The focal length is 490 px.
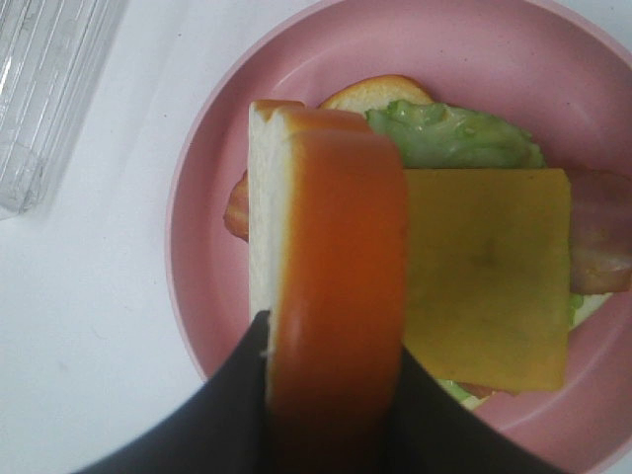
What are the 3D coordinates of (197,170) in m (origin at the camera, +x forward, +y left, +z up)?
(0.214, 0.051, 0.021)

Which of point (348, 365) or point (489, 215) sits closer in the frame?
point (348, 365)

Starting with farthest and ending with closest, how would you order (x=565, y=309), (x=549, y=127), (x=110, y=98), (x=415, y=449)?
(x=110, y=98) → (x=549, y=127) → (x=565, y=309) → (x=415, y=449)

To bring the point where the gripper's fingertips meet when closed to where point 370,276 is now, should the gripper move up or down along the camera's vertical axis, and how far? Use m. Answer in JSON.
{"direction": "up", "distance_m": 0.023}

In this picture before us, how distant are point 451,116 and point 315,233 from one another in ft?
0.428

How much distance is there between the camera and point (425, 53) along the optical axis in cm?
20.5

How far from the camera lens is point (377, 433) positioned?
0.077 meters

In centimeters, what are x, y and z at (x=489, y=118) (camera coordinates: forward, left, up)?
(18.4, -6.4, 3.7)

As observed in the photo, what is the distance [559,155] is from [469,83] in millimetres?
46

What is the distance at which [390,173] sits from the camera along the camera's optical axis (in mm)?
79

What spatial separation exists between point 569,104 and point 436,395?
0.156m

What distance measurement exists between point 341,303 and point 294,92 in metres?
0.158

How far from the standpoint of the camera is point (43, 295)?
26.8cm

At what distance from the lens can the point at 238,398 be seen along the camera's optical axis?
3.08 inches

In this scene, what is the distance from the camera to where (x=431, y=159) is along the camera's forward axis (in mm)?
189

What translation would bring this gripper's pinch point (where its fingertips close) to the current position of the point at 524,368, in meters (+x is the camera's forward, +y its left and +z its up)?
(0.042, -0.068, -0.018)

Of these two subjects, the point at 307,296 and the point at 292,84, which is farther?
the point at 292,84

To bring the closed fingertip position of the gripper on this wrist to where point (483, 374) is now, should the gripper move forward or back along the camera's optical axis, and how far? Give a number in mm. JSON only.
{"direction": "forward", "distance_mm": 45}

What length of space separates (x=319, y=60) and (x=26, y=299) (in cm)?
20.3

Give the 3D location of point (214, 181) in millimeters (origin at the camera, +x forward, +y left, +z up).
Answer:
(222, 46, 17)

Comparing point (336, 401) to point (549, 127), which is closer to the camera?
point (336, 401)

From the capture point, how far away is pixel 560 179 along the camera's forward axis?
156 millimetres

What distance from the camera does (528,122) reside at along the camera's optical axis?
0.200 m

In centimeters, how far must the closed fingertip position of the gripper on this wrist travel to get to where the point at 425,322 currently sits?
6.0

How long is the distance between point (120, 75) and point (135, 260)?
92mm

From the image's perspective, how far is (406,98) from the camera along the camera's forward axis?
0.193 metres

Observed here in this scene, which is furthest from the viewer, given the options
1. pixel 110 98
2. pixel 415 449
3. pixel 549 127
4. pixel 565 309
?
pixel 110 98
